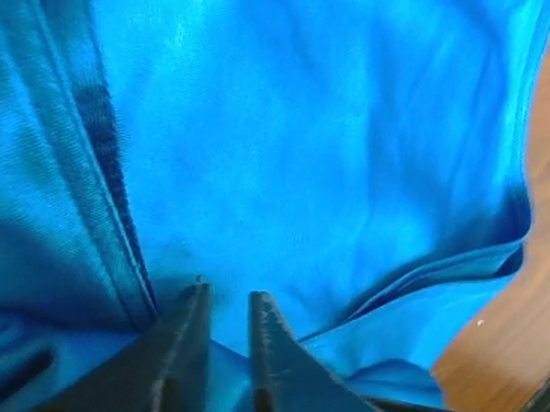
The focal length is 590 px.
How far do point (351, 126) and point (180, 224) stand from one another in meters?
0.069

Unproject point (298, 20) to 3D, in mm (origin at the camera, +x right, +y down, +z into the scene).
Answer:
(6, -49, 154)

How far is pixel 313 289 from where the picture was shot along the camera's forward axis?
0.655ft

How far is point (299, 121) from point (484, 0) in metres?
0.098

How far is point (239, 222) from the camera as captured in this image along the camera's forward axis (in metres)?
0.163

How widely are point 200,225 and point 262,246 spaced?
2.7 cm

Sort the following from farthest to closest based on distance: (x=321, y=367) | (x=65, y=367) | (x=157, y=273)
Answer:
(x=157, y=273) → (x=65, y=367) → (x=321, y=367)

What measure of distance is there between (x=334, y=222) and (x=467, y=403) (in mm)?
252

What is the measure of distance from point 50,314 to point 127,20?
2.48 inches

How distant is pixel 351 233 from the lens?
0.205m

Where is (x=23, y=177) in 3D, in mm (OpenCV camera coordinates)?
(-45, -5, 104)

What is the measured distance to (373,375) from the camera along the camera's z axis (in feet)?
0.753

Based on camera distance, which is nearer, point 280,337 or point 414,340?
point 280,337

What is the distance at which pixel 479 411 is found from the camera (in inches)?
16.47

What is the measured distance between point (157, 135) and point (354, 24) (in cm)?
7.2

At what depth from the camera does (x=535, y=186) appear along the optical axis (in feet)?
1.097

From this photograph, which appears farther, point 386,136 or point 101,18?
point 386,136

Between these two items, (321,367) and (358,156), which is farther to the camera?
(358,156)

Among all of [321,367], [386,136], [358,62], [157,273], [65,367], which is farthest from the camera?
[386,136]

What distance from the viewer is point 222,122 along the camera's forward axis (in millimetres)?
146

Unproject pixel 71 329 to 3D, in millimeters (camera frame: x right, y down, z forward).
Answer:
(-44, 27, 127)

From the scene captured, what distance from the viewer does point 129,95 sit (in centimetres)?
12.2

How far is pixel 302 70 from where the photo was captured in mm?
162
